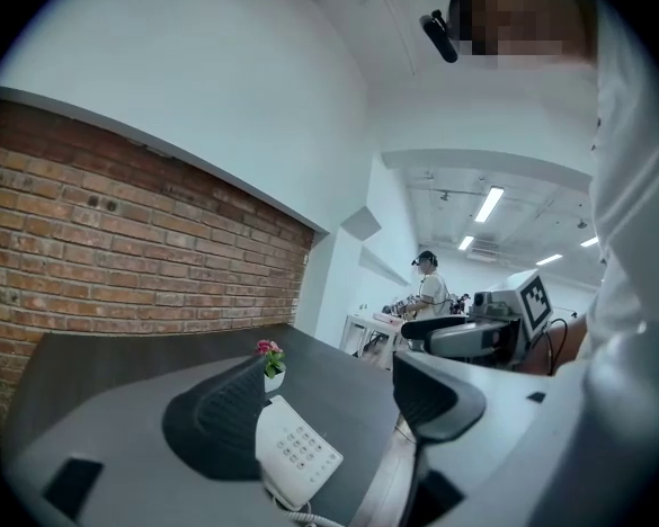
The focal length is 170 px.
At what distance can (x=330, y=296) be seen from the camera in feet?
3.694

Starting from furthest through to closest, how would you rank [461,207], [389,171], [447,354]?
[461,207], [389,171], [447,354]

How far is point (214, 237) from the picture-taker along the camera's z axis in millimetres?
641

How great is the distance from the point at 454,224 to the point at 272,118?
4485 mm

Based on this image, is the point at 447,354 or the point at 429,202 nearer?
the point at 447,354

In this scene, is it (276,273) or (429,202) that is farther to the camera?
(429,202)

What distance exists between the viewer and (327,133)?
2.948ft

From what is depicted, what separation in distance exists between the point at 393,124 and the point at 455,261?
4.902 meters

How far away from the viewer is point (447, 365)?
0.189 ft

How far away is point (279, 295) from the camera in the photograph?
1004 millimetres

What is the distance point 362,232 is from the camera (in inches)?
50.31

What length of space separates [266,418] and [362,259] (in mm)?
1794

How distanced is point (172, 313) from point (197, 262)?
0.756 ft

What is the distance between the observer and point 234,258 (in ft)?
2.411

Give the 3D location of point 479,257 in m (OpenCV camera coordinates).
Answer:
(4.523, -0.230, 4.190)

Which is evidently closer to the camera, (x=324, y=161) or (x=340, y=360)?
(x=340, y=360)

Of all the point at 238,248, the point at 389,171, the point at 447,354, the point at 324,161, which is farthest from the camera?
the point at 389,171

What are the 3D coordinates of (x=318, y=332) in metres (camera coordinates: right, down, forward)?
(-0.074, 0.458, 1.069)

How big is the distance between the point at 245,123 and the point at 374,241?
5.018 feet

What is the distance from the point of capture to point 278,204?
2.525ft

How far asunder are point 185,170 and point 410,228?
3.921 m

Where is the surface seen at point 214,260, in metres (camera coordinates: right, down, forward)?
(-0.496, -0.016, 0.653)

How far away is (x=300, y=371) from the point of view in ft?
1.876
